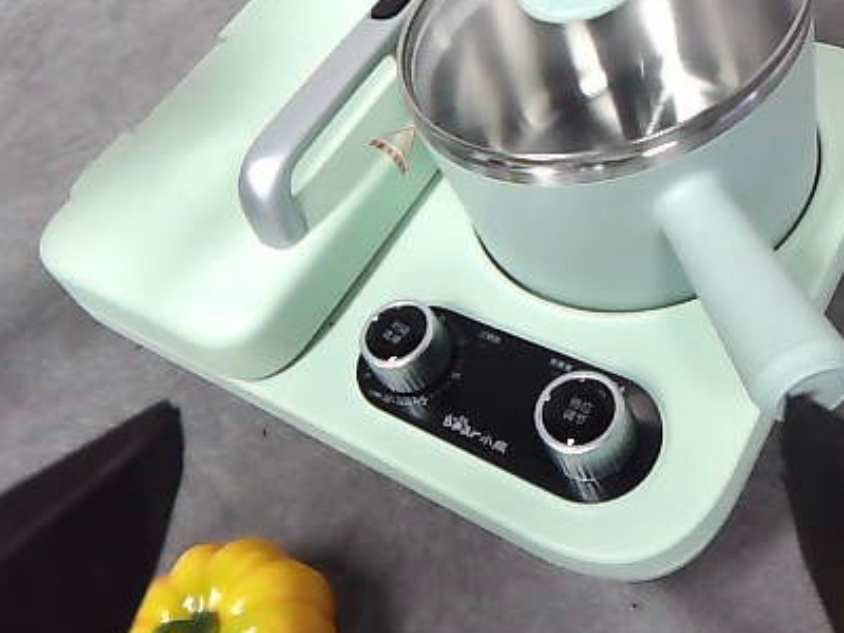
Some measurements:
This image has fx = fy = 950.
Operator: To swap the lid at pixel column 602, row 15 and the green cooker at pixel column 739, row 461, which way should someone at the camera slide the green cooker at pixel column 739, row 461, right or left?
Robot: left
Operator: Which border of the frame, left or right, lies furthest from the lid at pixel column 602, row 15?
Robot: left
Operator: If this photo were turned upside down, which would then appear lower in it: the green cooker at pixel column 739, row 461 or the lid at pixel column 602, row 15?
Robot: the lid
